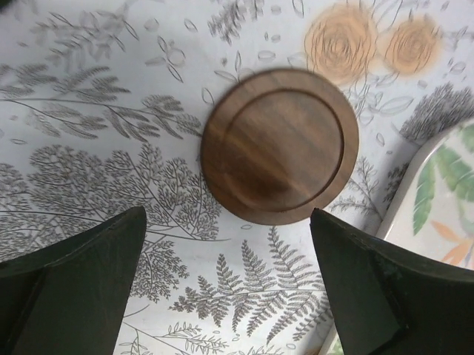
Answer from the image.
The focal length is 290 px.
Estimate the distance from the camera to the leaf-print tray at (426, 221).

194 millimeters.

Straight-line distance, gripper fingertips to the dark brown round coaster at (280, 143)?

49 millimeters.

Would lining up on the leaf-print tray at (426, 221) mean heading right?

Yes.

